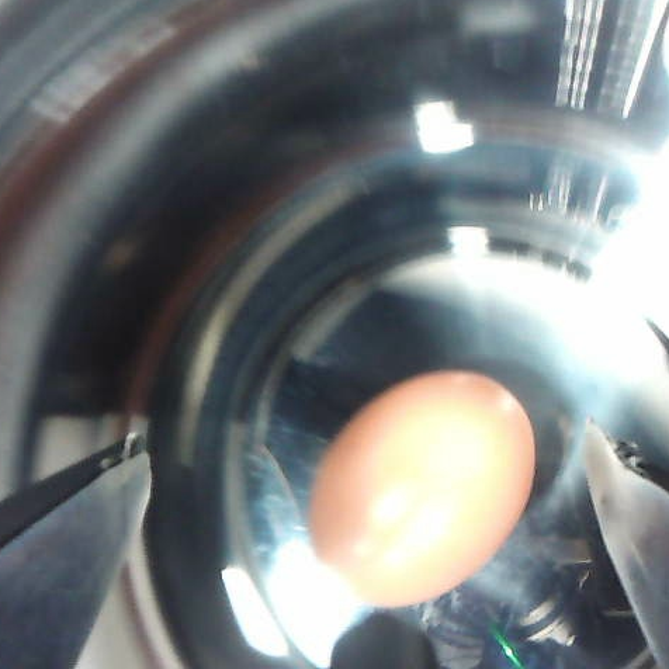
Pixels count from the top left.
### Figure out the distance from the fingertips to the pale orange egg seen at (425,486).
approximately 0.5 inches

